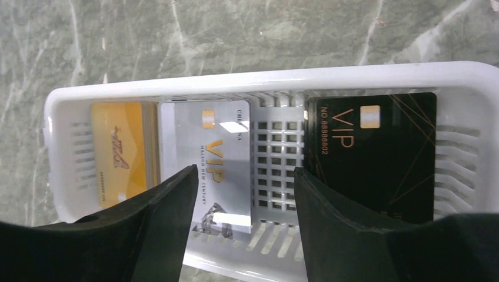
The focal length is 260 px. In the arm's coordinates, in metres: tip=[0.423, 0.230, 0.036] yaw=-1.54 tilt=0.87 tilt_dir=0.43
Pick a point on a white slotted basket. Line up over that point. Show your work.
White slotted basket: at (463, 82)
Spot straight below the gripper: (250, 169)
Offset right in the picture ≈ 0.097 m
Offset up in the picture ≈ 0.044 m
Picture right, in the arm's axes = (cos(yaw), sin(yaw)) = (cos(-1.54), sin(-1.54)) = (0.031, -1.000)
Picture up, in the arm's axes = (-sin(yaw), cos(yaw)) = (1.000, 0.031)
Move = offset right × picture right + offset up × picture up = 0.097 × (0.031, -1.000) + 0.044 × (1.000, 0.031) = (0.047, -0.096) m
New position = tip + move = (0.423, 0.230) + (0.047, -0.096) = (0.470, 0.134) m
Distance to move = √(0.047² + (-0.096)²) = 0.107 m
Lined up before moving (within 0.02 m)? 0.107 ≥ 0.02, so no
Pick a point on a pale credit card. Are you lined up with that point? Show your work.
Pale credit card: at (205, 126)
Spot straight below the gripper: (250, 169)
Offset right in the picture ≈ -0.028 m
Offset up in the picture ≈ 0.026 m
Picture right, in the arm's axes = (cos(yaw), sin(yaw)) = (cos(-1.54), sin(-1.54)) = (0.031, -1.000)
Picture up, in the arm's axes = (-sin(yaw), cos(yaw)) = (1.000, 0.031)
Move = offset right × picture right + offset up × picture up = -0.028 × (0.031, -1.000) + 0.026 × (1.000, 0.031) = (0.025, 0.029) m
New position = tip + move = (0.423, 0.230) + (0.025, 0.029) = (0.448, 0.259) m
Distance to move = √(0.025² + 0.029²) = 0.038 m
Lined up (within 0.02 m)? 0.038 ≥ 0.02, so no
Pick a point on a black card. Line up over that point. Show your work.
Black card: at (369, 139)
Spot straight below the gripper: (250, 169)
Offset right in the picture ≈ 0.067 m
Offset up in the picture ≈ 0.021 m
Picture right, in the arm's axes = (cos(yaw), sin(yaw)) = (cos(-1.54), sin(-1.54)) = (0.031, -1.000)
Picture up, in the arm's axes = (-sin(yaw), cos(yaw)) = (1.000, 0.031)
Move = offset right × picture right + offset up × picture up = 0.067 × (0.031, -1.000) + 0.021 × (1.000, 0.031) = (0.023, -0.066) m
New position = tip + move = (0.423, 0.230) + (0.023, -0.066) = (0.446, 0.164) m
Distance to move = √(0.023² + (-0.066)²) = 0.070 m
Lined up before moving (within 0.02 m)? 0.070 ≥ 0.02, so no
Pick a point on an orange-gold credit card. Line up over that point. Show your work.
Orange-gold credit card: at (122, 127)
Spot straight below the gripper: (250, 169)
Offset right in the picture ≈ -0.103 m
Offset up in the picture ≈ 0.024 m
Picture right, in the arm's axes = (cos(yaw), sin(yaw)) = (cos(-1.54), sin(-1.54)) = (0.031, -1.000)
Picture up, in the arm's axes = (-sin(yaw), cos(yaw)) = (1.000, 0.031)
Move = offset right × picture right + offset up × picture up = -0.103 × (0.031, -1.000) + 0.024 × (1.000, 0.031) = (0.021, 0.104) m
New position = tip + move = (0.423, 0.230) + (0.021, 0.104) = (0.444, 0.334) m
Distance to move = √(0.021² + 0.104²) = 0.106 m
Lined up before moving (within 0.02 m)? 0.106 ≥ 0.02, so no
